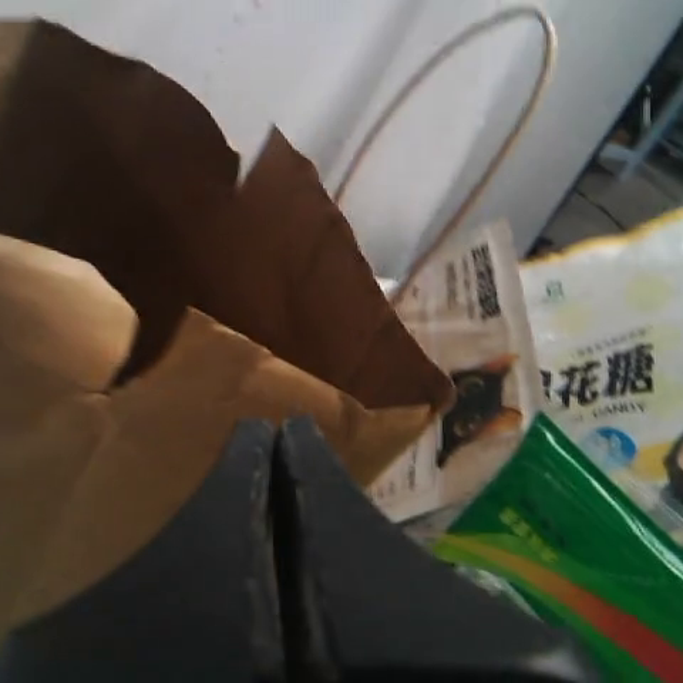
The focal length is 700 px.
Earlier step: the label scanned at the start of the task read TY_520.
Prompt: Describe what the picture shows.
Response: A dark gripper is in front of an open brown paper bag with a looped handle, next to several packaged items, including a green packet and a white-and-yellow one with Chinese characters.

Prompt: Compute the distance along the gripper's forward axis from the finger tips to the yellow-and-white pouch at x=628, y=356. Answer in cm. Return JSON.
Response: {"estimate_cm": 26.4}

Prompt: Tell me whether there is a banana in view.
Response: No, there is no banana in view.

Prompt: left or right of the gripper, the yellow-and-white pouch at x=628, y=356? Return JSON.
Response: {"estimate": "right"}

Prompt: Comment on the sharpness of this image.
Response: Somewhat blurry and soft.

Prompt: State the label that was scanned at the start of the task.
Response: TY_520

